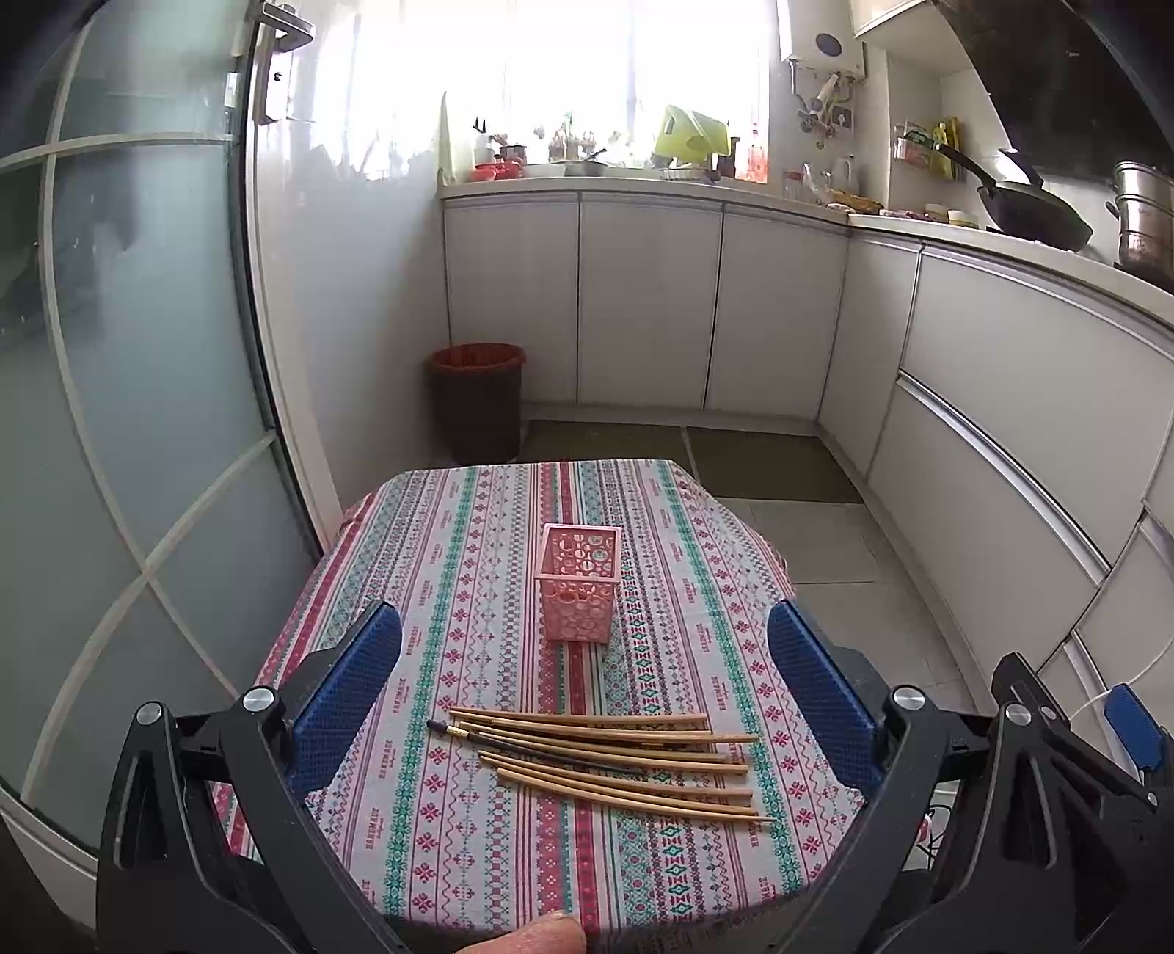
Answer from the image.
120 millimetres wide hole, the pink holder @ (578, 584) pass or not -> Yep.
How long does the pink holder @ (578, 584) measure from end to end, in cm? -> About 12.0 centimetres.
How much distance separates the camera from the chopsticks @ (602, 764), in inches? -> About 13.1 inches.
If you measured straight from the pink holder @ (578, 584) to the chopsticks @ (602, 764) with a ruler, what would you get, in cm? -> About 16.5 centimetres.
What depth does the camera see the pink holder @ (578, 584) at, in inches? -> About 15.8 inches.
